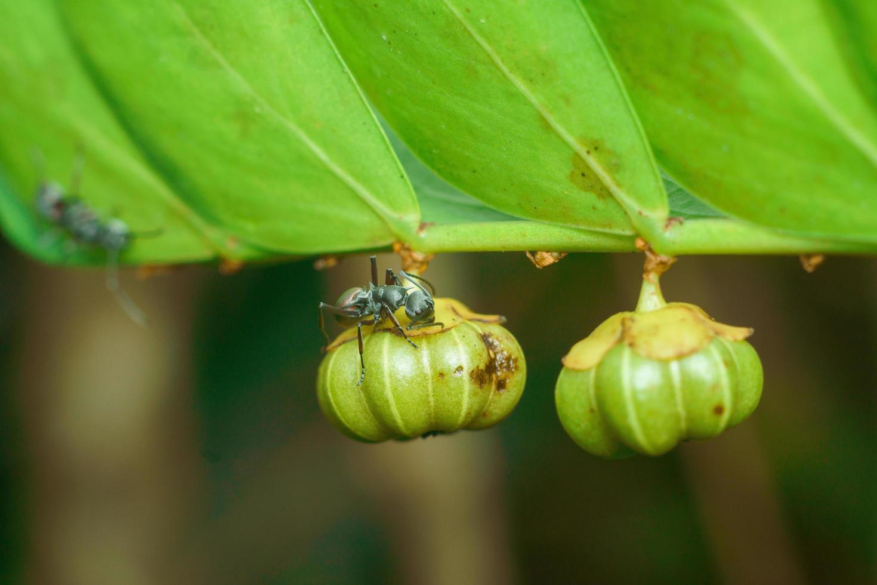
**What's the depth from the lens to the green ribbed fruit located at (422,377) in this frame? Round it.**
It's 6 cm away.

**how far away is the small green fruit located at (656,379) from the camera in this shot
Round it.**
I'd say 5 cm.

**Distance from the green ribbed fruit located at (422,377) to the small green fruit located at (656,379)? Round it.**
About 1 cm.

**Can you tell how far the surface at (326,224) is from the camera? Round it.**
The depth is 6 cm.

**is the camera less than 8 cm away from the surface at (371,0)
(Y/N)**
Y

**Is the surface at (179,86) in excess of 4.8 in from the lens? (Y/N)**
N

